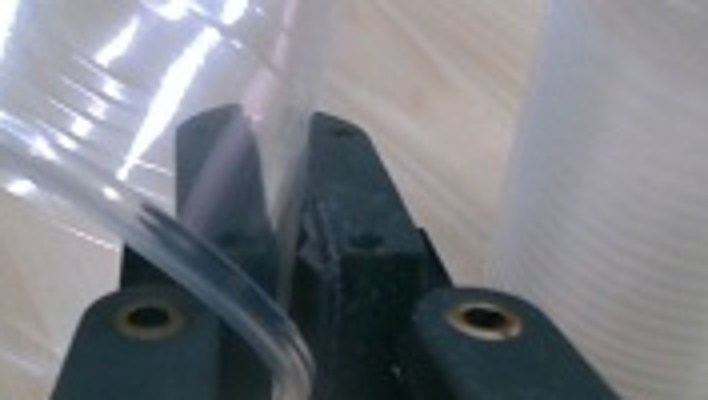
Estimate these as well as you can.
<question>distance from camera to the spot at (278,250)? In centimetres, please. No need to be exact.</question>
<answer>9</answer>
<question>I'd like to know the distance between the spot at (210,110) and the spot at (574,134). In centimetres, please. No need to be exact.</question>
<answer>11</answer>
<question>Is the spot at (574,134) further away from the camera than the spot at (290,354)? Yes or no?</question>
<answer>yes</answer>
<question>Looking at this photo, what's the depth of the spot at (178,94)? In centimetres, please. No need to be exact.</question>
<answer>9</answer>
<question>Along the viewing direction, how far away is the spot at (210,110)? In centimetres, please. No need to be exact.</question>
<answer>9</answer>
